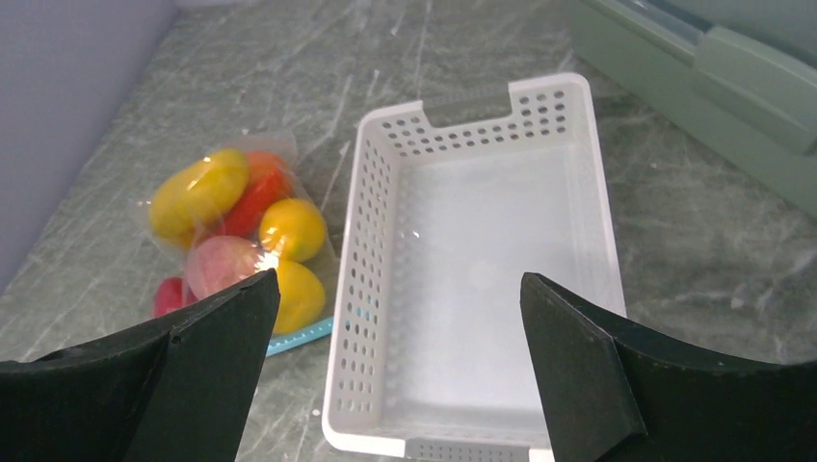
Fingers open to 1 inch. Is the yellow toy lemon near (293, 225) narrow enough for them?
no
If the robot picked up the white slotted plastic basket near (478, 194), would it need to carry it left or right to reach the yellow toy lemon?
left
